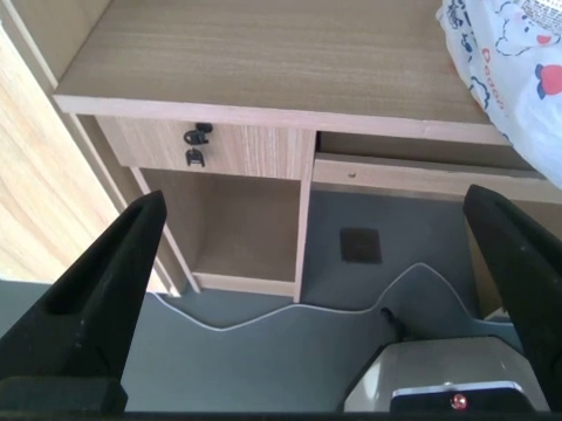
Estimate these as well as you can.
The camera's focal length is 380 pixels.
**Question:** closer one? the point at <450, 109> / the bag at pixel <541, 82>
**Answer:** Pretty sure it's the bag at pixel <541, 82>.

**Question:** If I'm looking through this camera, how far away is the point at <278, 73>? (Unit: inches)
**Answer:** Estimated at 18.7 in.

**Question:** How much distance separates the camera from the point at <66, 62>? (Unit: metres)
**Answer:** That's 0.472 m.

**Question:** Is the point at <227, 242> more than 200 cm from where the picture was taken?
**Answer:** no

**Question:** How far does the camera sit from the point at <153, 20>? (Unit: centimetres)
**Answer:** Its depth is about 53.6 cm.

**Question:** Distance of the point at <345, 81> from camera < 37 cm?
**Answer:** no

